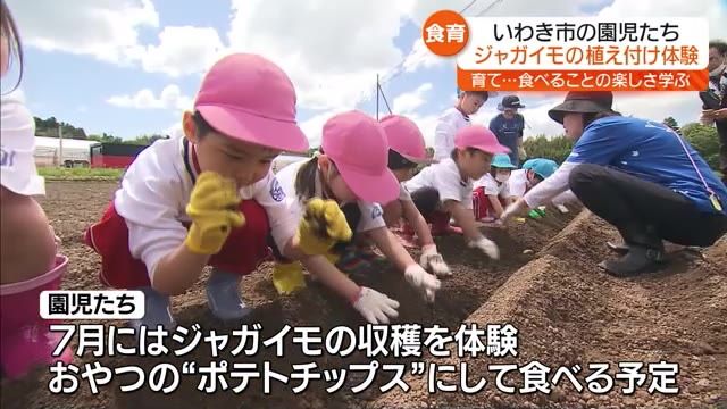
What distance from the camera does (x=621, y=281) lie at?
2611 millimetres

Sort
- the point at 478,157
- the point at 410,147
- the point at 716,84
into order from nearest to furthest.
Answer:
the point at 410,147 < the point at 478,157 < the point at 716,84

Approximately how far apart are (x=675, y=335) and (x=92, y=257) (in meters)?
2.43

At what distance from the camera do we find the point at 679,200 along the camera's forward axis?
250cm

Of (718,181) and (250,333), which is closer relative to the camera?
(250,333)

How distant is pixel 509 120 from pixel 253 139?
14.9ft

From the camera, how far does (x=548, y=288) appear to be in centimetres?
222

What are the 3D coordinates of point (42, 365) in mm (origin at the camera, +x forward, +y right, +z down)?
(1289, -749, 375)

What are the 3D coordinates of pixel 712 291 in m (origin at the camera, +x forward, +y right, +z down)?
(2.26, 1.43, 0.35)

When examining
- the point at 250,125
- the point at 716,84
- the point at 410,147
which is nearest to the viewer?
the point at 250,125

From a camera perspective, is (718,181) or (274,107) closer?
(274,107)

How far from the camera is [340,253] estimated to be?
2307mm

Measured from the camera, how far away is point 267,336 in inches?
67.2

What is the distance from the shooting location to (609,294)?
7.94 ft

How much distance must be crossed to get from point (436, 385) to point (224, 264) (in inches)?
29.1

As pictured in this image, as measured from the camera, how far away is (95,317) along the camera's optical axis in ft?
4.68

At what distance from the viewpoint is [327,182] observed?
191 centimetres

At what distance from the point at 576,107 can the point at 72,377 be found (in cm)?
262

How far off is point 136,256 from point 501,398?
1.04 m

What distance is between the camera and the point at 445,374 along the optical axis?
152 centimetres

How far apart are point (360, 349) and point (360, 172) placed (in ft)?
1.86

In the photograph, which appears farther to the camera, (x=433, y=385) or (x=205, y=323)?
(x=205, y=323)

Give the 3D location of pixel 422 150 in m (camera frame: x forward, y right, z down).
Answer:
(2.46, 0.26, -0.24)
